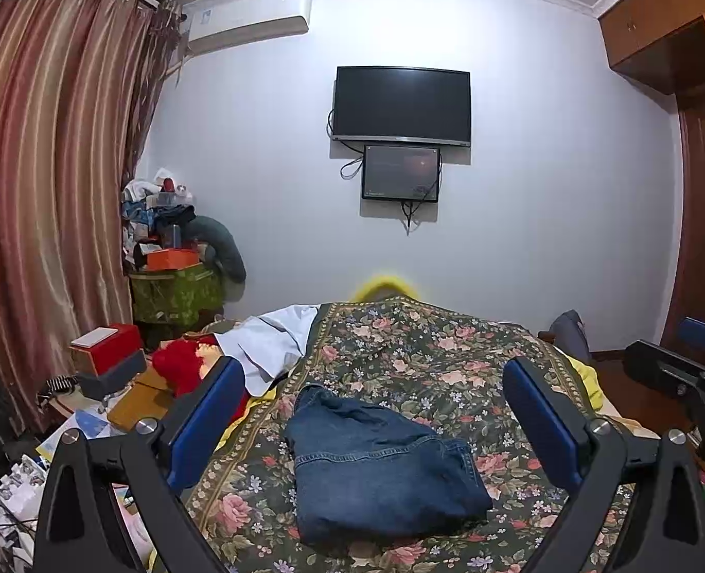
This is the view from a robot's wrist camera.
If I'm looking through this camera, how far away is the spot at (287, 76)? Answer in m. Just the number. 1.550
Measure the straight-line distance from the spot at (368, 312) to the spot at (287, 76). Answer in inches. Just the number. 58.8
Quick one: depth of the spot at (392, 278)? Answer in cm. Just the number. 176.8
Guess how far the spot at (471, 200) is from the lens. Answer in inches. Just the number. 62.9
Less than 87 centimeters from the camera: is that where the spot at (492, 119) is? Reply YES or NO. NO
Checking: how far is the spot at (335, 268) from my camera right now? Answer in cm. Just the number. 180.0
